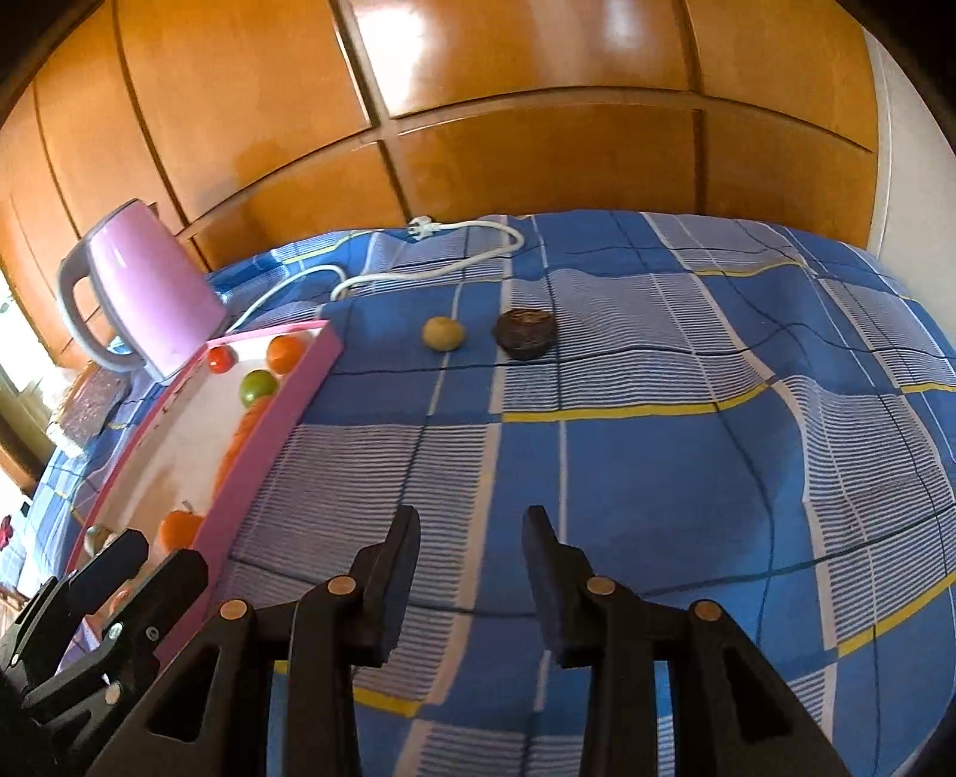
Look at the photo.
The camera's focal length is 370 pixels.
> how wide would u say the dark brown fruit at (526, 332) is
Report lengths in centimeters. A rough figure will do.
4 centimeters.
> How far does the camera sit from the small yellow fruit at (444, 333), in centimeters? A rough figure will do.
25 centimeters.
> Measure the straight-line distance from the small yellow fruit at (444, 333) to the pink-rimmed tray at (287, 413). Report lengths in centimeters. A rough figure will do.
12 centimeters.
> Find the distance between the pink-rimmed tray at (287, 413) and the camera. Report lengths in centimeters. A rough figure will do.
23 centimeters.
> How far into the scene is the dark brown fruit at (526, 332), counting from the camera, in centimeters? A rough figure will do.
23 centimeters.
